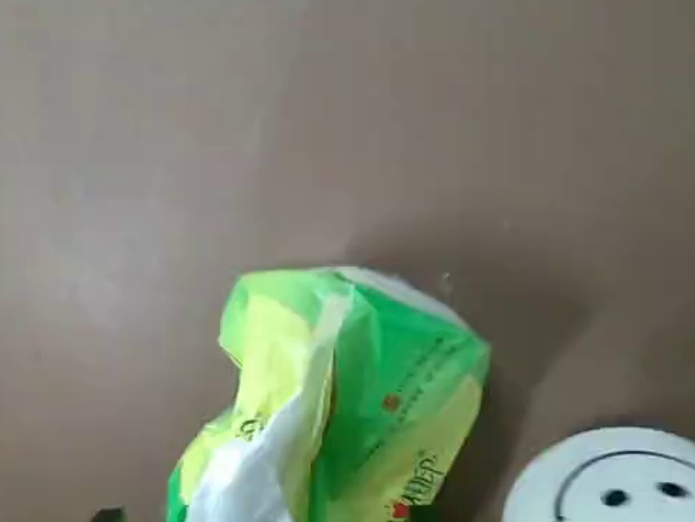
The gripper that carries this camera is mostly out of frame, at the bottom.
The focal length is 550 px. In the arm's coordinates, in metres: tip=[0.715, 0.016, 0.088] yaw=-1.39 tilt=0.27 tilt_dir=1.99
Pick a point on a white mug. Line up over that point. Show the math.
White mug: at (640, 515)
Spot straight below the gripper: (270, 518)
Offset right in the picture ≈ 0.097 m
Offset up in the picture ≈ 0.007 m
Picture right, in the arm's axes = (cos(yaw), sin(yaw)) = (cos(-1.39), sin(-1.39)) = (0.180, -0.984)
Picture up, in the arm's axes = (-sin(yaw), cos(yaw)) = (0.984, 0.180)
Move = offset right · picture right + offset up · picture up = 0.097 · (0.180, -0.984) + 0.007 · (0.984, 0.180) = (0.024, -0.094) m
Goal = tip + move = (0.715, 0.016) + (0.024, -0.094) = (0.739, -0.078) m
Length of the move = √(0.024² + (-0.094)²) = 0.097 m
Already lined up (within 0.02 m)? 0.097 ≥ 0.02, so no
